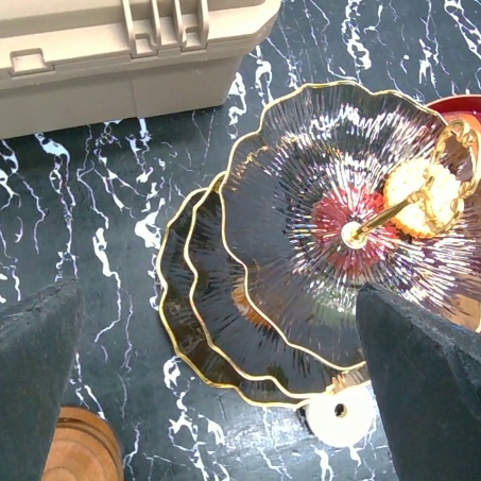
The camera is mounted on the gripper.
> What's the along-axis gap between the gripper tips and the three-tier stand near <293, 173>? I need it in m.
0.109 m
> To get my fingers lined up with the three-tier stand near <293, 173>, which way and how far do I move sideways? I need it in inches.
right: 1.6 in
